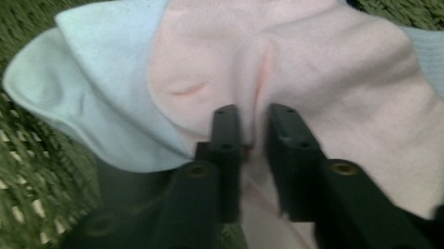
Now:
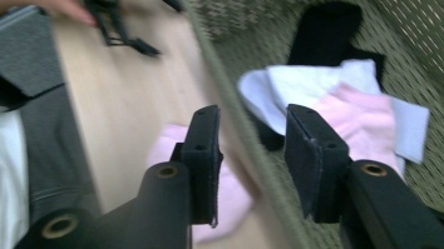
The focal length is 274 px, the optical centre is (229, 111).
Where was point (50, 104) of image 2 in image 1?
out of view
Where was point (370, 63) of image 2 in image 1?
out of view
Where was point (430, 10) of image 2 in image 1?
out of view
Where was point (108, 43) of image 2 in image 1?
out of view
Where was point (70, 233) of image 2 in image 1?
on the gripper
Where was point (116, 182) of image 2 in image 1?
out of view
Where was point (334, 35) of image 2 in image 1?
out of view
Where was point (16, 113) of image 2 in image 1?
out of view
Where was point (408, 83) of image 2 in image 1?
out of view
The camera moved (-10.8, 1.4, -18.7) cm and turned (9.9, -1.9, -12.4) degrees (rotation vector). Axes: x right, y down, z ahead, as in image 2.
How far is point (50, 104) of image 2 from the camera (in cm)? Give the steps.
Match in image 1: out of view, so can't triangulate
Depth by eye ≈ 46.5 cm
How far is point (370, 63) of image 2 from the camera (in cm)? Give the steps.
Match in image 1: out of view, so can't triangulate
Depth by eye ≈ 32.6 cm
